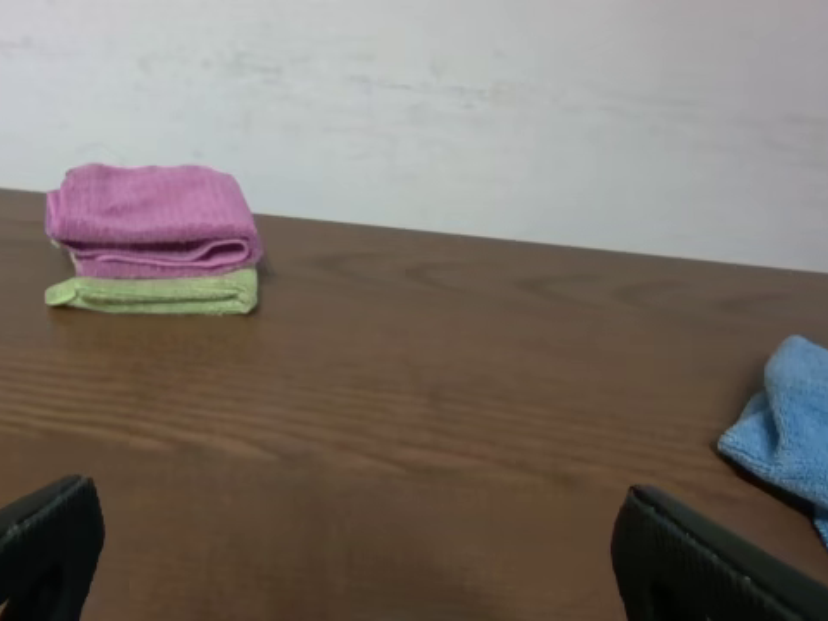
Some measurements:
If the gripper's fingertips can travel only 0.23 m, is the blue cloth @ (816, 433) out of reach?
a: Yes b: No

a

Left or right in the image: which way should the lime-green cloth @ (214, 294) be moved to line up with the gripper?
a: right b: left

a

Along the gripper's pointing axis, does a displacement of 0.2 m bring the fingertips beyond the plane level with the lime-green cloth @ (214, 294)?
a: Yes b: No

b

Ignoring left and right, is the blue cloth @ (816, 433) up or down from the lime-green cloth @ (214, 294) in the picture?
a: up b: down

b

